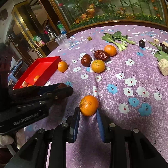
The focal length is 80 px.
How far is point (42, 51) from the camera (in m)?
1.746
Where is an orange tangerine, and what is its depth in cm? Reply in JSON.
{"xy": [89, 105], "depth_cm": 11.4}
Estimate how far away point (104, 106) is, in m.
0.135
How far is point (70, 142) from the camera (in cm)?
11.2
